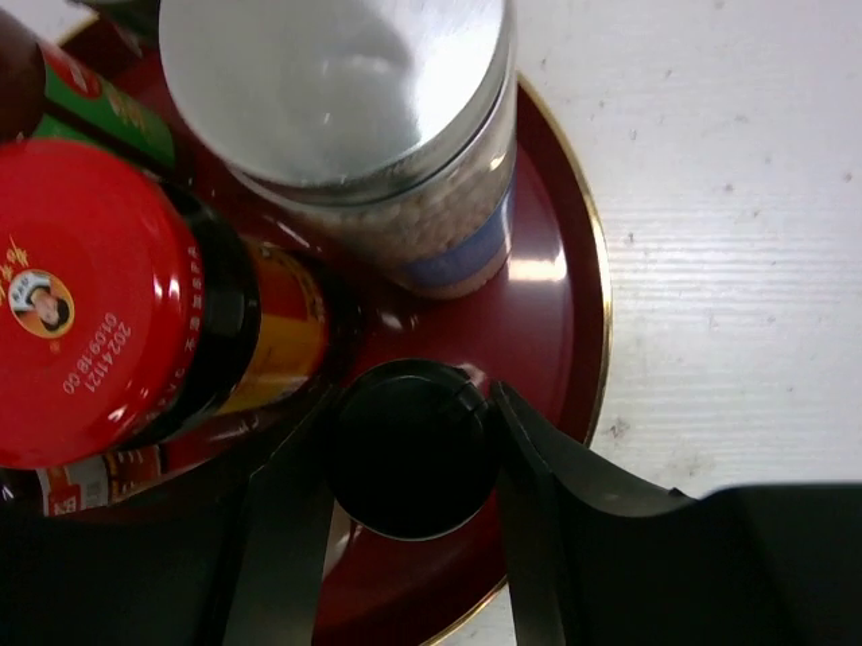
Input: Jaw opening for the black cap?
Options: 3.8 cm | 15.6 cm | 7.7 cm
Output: 3.8 cm
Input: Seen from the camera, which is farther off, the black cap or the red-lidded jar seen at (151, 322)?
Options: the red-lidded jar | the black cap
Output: the black cap
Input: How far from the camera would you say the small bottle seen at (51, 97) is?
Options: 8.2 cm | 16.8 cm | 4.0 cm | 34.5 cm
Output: 16.8 cm
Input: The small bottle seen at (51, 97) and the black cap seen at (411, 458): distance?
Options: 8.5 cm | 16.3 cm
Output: 16.3 cm
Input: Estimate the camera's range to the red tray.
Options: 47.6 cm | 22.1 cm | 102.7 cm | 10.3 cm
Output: 22.1 cm
